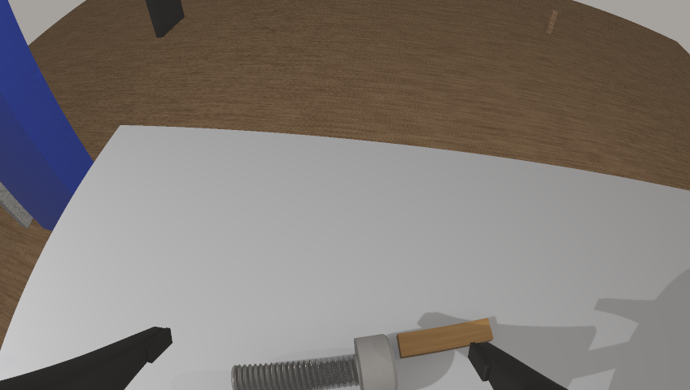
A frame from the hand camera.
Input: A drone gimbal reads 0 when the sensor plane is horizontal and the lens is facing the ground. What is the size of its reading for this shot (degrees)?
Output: Approx. 38°.
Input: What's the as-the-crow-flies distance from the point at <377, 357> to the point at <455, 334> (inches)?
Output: Approx. 2.6 in.
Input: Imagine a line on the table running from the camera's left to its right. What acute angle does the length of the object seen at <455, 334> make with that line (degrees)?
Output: Approx. 6°.
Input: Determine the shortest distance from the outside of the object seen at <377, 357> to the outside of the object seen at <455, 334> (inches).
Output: Approx. 0.4 in.
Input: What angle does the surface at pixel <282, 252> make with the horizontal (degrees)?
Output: Approx. 0°.
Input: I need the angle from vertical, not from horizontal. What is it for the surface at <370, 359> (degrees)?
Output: Approx. 85°.
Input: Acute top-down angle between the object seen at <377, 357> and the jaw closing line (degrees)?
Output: Approx. 10°.
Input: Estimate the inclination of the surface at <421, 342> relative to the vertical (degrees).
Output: Approx. 90°.
